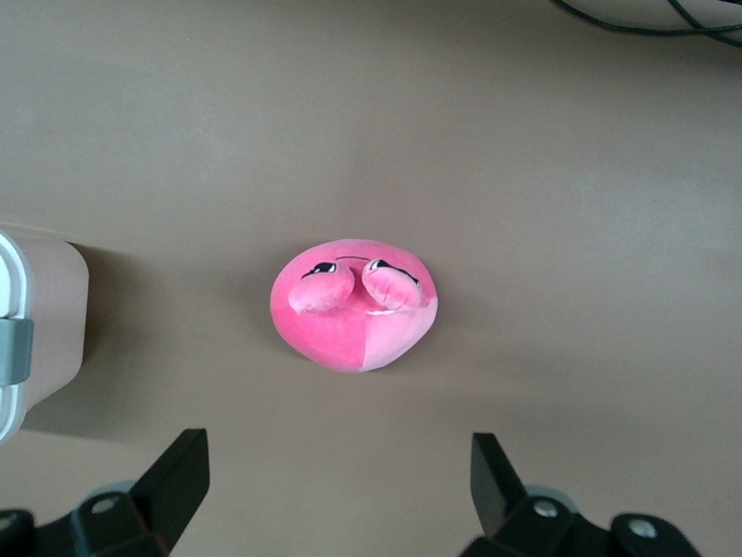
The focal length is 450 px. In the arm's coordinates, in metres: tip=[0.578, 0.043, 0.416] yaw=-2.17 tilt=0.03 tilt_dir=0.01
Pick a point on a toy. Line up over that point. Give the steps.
Toy: pixel (354, 303)
Where the gripper would land: (364, 319)
Gap right in the image ~ -0.009 m
Gap up in the image ~ 0.015 m
Image right, in the arm's axes = (cos(yaw), sin(yaw)) = (cos(-2.17), sin(-2.17)) = (-0.564, -0.826)
Image up, in the arm's axes = (-sin(yaw), cos(yaw)) = (0.826, -0.564)
Move = gap right * image right + gap up * image up = -0.009 * (-0.564, -0.826) + 0.015 * (0.826, -0.564) = (0.017, -0.001) m
Target = tip + move = (0.578, 0.043) + (0.017, -0.001) = (0.595, 0.042) m
Length of the move = sqrt(0.017**2 + (-0.001)**2) = 0.017 m
Lined up to begin with (within 0.02 m)? 0.017 < 0.02, so yes
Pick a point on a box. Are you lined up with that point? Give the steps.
Box: pixel (29, 337)
Where the gripper would land: (364, 319)
Gap right in the image ~ -0.330 m
Gap up in the image ~ -0.017 m
Image right, in the arm's axes = (cos(yaw), sin(yaw)) = (cos(-2.17), sin(-2.17)) = (-0.564, -0.826)
Image up, in the arm's axes = (-sin(yaw), cos(yaw)) = (0.826, -0.564)
Move = gap right * image right + gap up * image up = -0.330 * (-0.564, -0.826) + (-0.017) * (0.826, -0.564) = (0.172, 0.282) m
Target = tip + move = (0.578, 0.043) + (0.172, 0.282) = (0.750, 0.325) m
Length of the move = sqrt(0.172**2 + 0.282**2) = 0.330 m
Lined up (within 0.02 m)? 0.330 >= 0.02, so no
